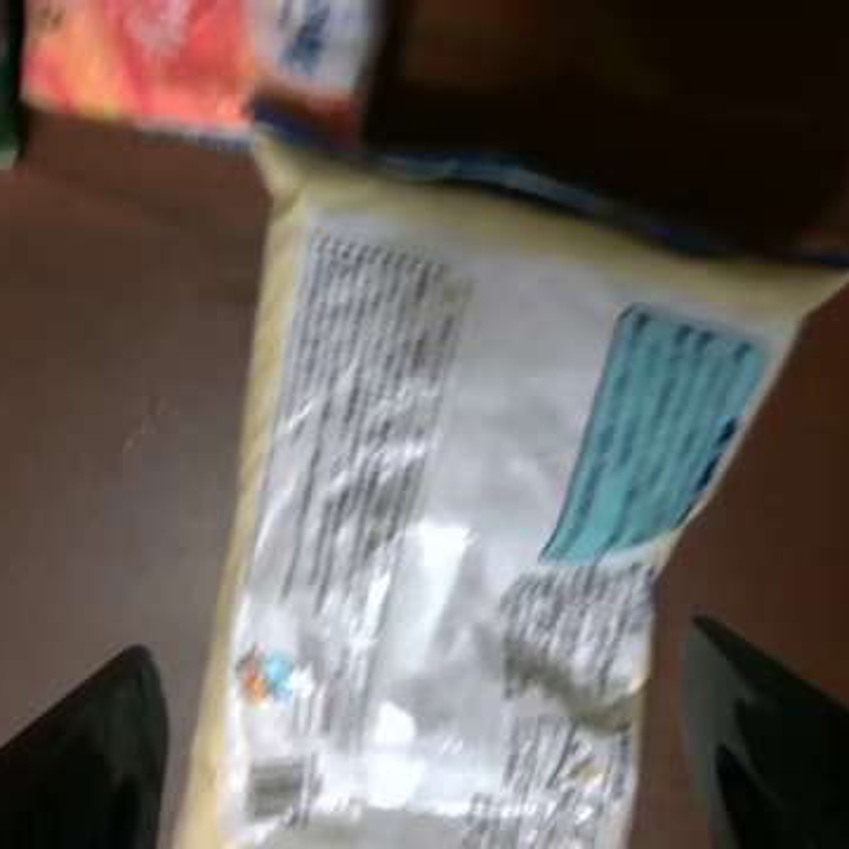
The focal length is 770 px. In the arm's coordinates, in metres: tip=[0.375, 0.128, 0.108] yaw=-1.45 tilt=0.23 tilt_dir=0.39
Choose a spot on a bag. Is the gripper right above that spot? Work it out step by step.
Bag: at (475, 472)
Going straight down, the gripper lands at: (421, 509)
Offset right in the image ≈ 0.011 m
Offset up in the image ≈ 0.010 m
Image right, in the arm's axes = (cos(yaw), sin(yaw)) = (cos(-1.45), sin(-1.45)) = (0.121, -0.993)
Image up, in the arm's axes = (-sin(yaw), cos(yaw)) = (0.993, 0.121)
Move = offset right × image right + offset up × image up = 0.011 × (0.121, -0.993) + 0.010 × (0.993, 0.121) = (0.011, -0.010) m
New position = tip + move = (0.375, 0.128) + (0.011, -0.010) = (0.386, 0.118) m
Distance to move = √(0.011² + (-0.010)²) = 0.015 m
Lined up (within 0.02 m)? 0.015 < 0.02, so yes
